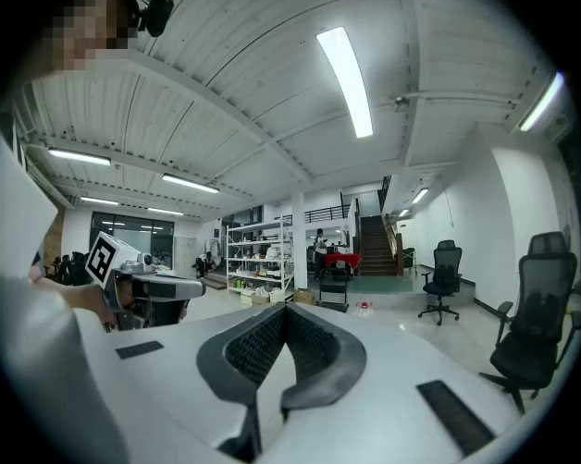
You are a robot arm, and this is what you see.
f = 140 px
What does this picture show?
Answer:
A wide fisheye view over a gripper's dark jaws shows a large white-walled workspace with office chairs, a white shelving unit full of items, a staircase and a few people.
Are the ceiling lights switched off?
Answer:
No, the ceiling lights are on.
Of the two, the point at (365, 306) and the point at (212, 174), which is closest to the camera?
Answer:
The point at (365, 306).
